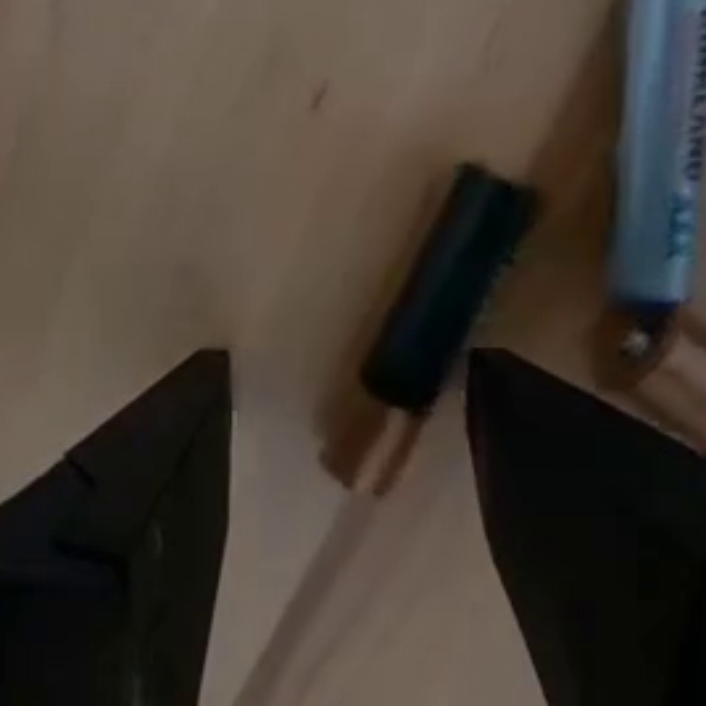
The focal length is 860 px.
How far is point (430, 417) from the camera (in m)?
0.111
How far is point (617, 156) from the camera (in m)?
0.101
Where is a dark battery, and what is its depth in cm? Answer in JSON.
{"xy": [430, 293], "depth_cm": 10.2}
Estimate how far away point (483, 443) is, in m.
0.097
